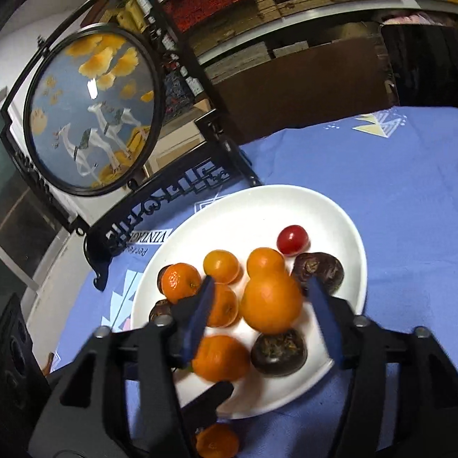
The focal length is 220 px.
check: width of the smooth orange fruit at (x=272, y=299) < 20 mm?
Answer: no
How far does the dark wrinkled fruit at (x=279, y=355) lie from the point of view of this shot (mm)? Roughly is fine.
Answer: about 126 mm
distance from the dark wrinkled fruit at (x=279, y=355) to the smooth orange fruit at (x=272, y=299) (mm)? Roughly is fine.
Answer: about 41 mm
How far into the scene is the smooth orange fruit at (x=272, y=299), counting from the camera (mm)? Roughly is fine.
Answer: about 132 mm
